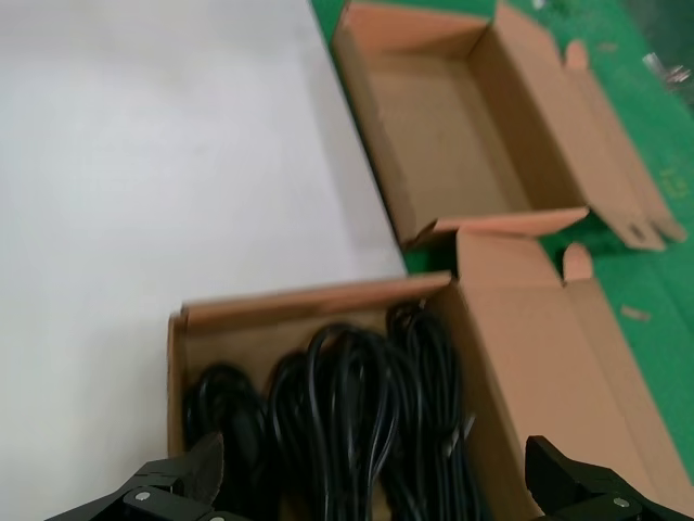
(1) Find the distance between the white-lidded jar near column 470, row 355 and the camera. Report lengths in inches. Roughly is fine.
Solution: I don't see a white-lidded jar.
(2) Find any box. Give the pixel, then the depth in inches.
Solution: column 316, row 303, 11 inches
